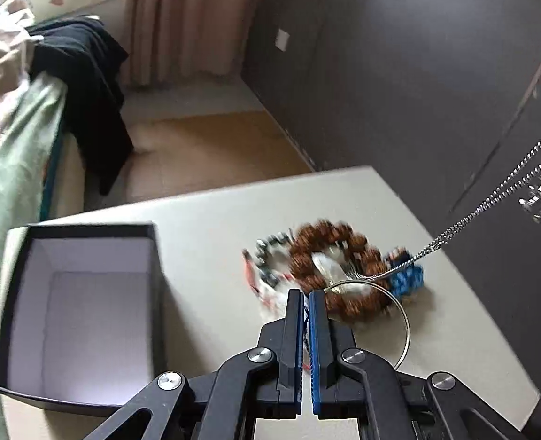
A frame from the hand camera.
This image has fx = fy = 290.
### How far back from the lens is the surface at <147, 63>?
47.3 inches

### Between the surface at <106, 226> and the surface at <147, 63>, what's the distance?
54.9 inches

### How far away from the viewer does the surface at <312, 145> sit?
42.1 inches

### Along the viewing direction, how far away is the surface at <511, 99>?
15.3 inches

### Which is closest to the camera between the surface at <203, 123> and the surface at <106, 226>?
the surface at <106, 226>

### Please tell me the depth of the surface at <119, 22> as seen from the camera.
39.5 inches

